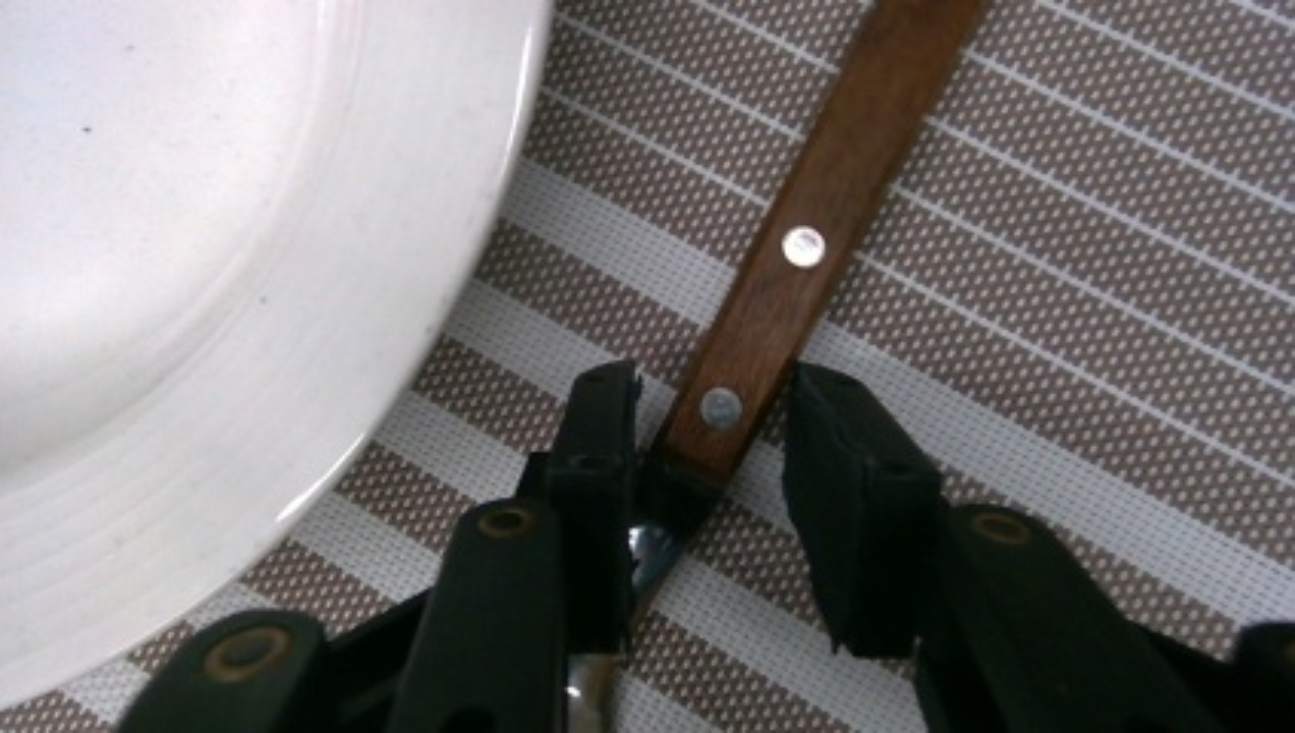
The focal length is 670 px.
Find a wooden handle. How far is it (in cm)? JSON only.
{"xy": [810, 196], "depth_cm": 9.0}
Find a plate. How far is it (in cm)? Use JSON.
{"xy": [184, 230], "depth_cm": 11.5}
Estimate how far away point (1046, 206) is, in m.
0.111
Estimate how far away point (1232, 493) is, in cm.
10.7
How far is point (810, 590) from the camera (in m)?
0.112
